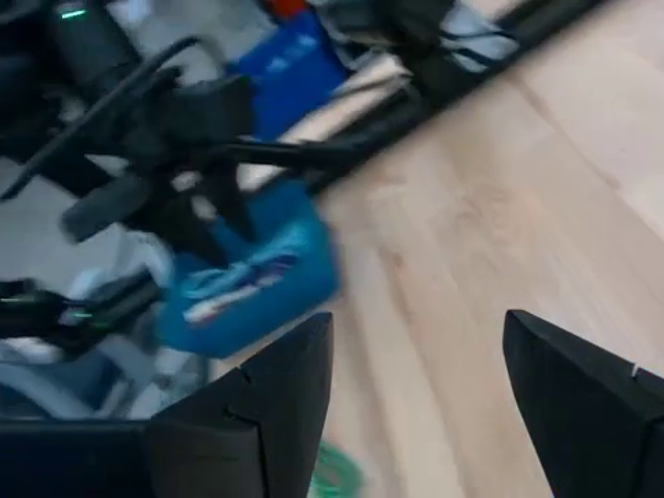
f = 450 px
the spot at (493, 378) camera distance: 30.6 centimeters
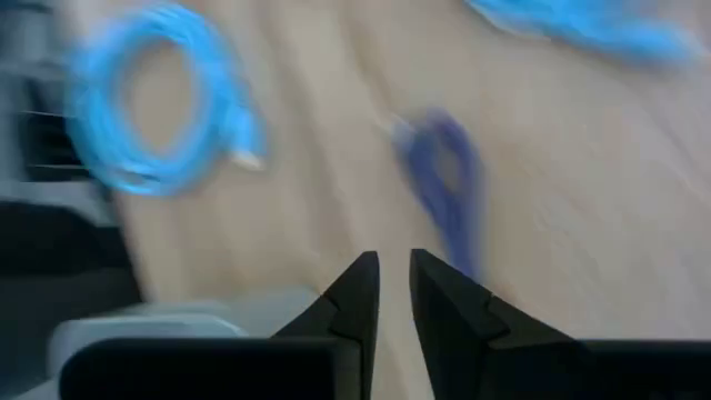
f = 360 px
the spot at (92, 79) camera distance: 27.2 centimeters
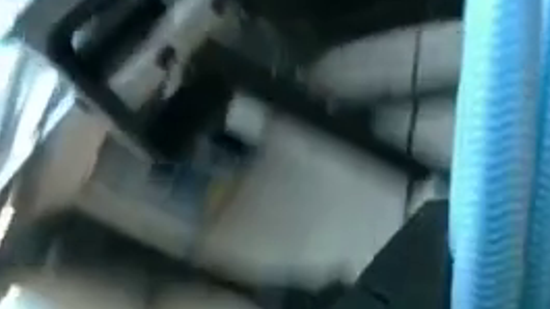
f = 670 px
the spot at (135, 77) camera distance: 18.3 centimeters
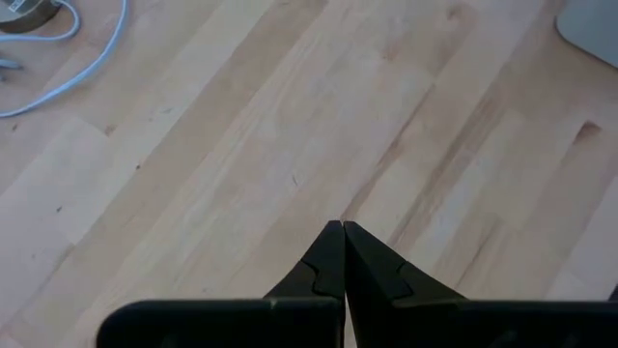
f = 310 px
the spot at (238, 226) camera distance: 29.3 centimeters
